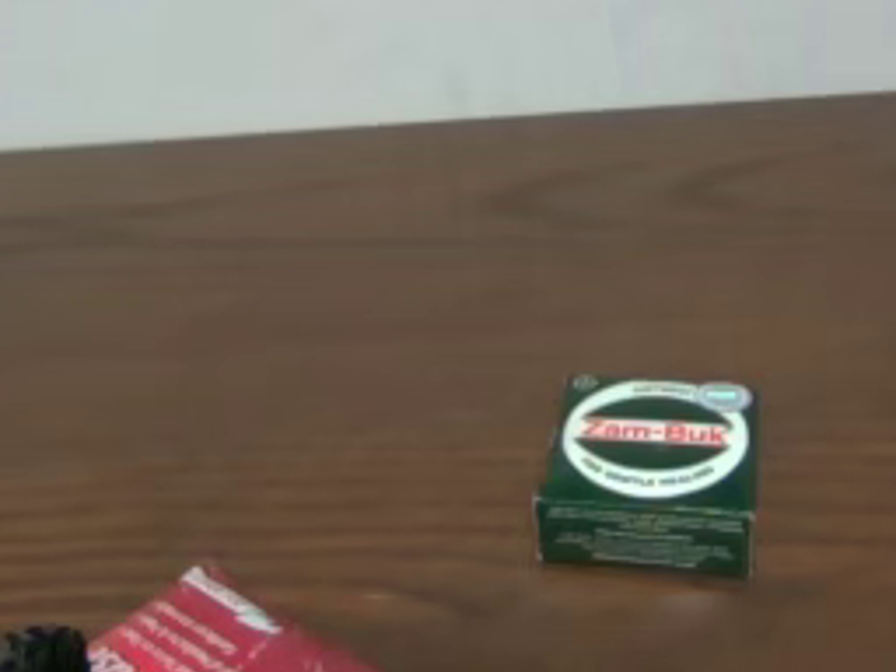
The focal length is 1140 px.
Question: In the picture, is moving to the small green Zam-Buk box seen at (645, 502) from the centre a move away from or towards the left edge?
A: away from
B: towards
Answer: A

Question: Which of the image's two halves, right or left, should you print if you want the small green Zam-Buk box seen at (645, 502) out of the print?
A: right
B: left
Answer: B

